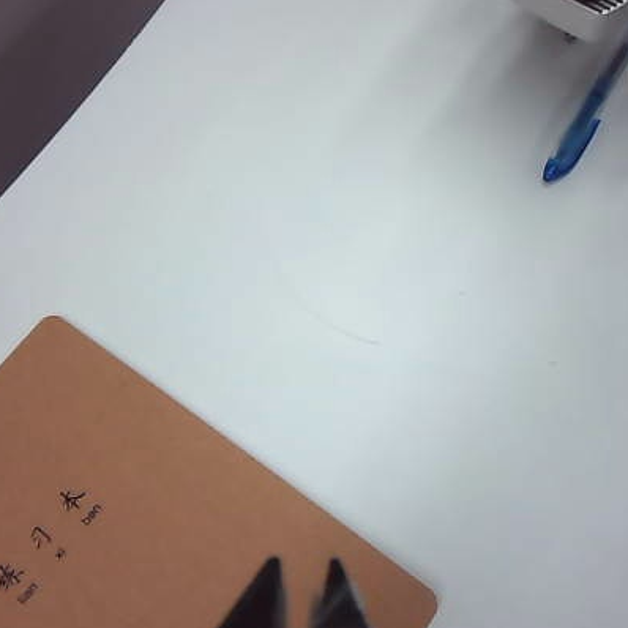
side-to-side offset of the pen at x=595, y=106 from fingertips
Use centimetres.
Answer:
Probably 13.5 cm to the right.
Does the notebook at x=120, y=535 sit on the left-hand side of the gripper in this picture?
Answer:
yes
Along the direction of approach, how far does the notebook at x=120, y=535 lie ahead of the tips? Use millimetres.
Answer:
The notebook at x=120, y=535: 181 mm.
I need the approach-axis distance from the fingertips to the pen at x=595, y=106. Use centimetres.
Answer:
35.4 cm or so.
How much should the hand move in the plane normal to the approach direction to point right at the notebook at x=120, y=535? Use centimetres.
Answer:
You'd move 11.3 cm to the left and 18.6 cm down.
